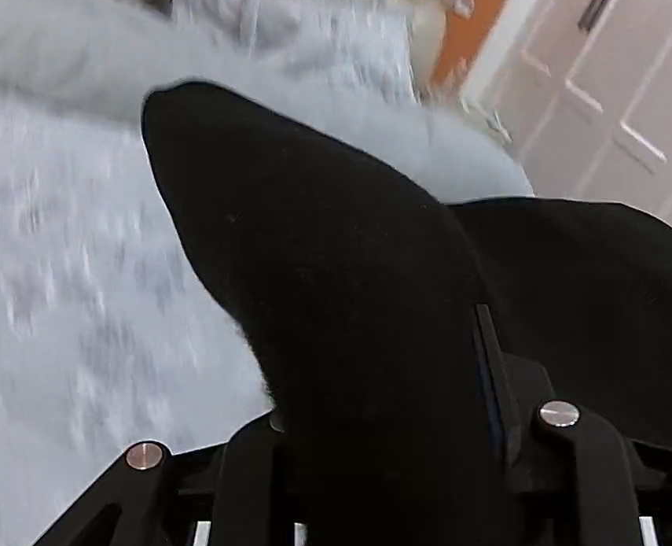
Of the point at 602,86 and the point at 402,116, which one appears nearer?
the point at 402,116

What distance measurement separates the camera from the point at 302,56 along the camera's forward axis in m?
1.295

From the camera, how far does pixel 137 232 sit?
0.712 m

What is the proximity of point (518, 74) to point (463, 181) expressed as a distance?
1507 mm

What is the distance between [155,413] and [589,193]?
73.17 inches

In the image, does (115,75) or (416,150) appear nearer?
(115,75)

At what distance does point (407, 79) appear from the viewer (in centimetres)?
156.4

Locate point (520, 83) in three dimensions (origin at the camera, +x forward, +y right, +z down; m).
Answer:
(2.225, 0.938, -0.970)

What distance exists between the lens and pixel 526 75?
2186 millimetres

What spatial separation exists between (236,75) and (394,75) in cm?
69.0

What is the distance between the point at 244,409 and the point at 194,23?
3.785ft

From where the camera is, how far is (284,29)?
128.8cm

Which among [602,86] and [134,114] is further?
[602,86]

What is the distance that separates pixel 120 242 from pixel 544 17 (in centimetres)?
233.3

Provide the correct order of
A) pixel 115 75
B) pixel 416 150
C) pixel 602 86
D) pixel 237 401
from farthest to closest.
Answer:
1. pixel 602 86
2. pixel 416 150
3. pixel 115 75
4. pixel 237 401

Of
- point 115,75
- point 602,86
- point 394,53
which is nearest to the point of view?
point 115,75

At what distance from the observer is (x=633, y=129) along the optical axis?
62.49 inches

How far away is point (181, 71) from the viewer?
3.111 feet

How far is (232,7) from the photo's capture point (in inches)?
49.02

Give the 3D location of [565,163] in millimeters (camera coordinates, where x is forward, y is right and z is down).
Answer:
(1930, 1009, -471)

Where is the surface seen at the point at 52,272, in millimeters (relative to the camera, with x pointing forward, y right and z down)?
(583, -391, 14)

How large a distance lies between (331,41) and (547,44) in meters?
1.368

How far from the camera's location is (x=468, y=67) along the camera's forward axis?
224.2 centimetres
